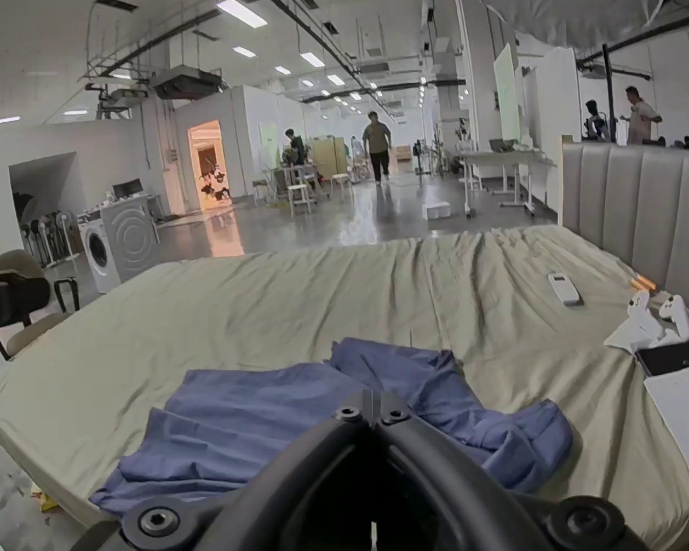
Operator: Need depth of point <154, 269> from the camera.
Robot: About 139.6 cm from the camera.
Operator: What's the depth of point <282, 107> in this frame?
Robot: 724.2 cm or so.
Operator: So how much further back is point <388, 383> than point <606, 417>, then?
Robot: Just about 17.9 cm.
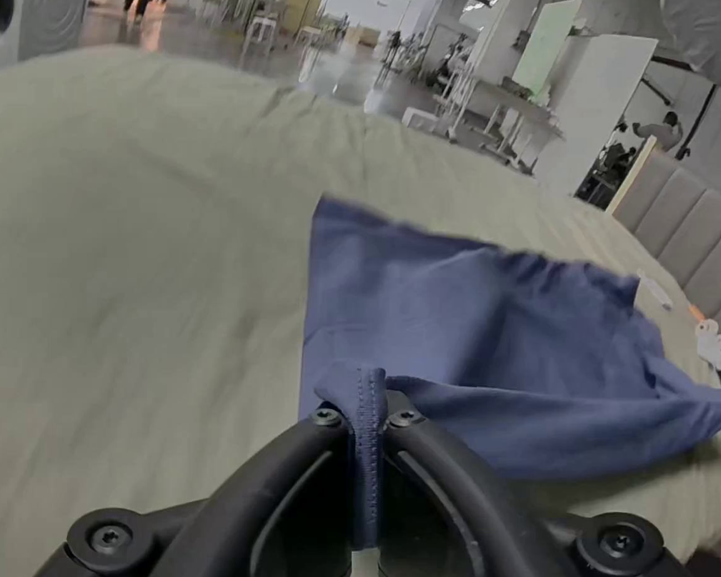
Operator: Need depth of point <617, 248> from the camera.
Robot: About 86.2 cm from the camera.
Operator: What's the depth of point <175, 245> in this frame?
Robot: 28.8 cm or so.
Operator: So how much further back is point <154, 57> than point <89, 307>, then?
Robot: Just about 51.6 cm.
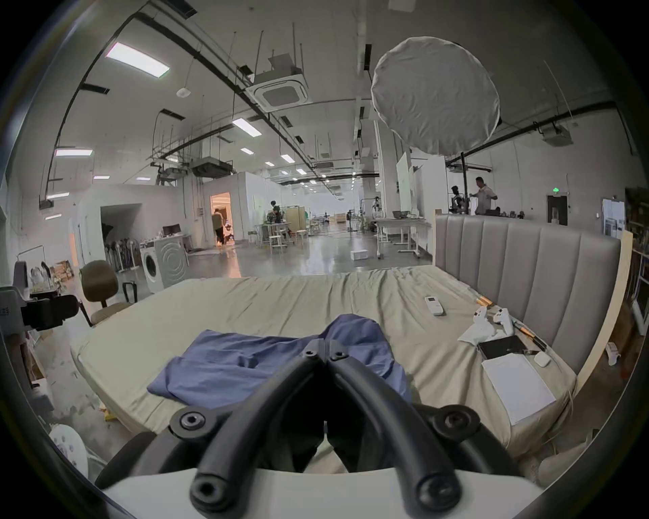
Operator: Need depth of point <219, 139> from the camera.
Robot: About 588.9 cm from the camera.
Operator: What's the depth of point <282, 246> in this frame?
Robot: 531.2 cm or so.
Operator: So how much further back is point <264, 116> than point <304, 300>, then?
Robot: Just about 297.5 cm.
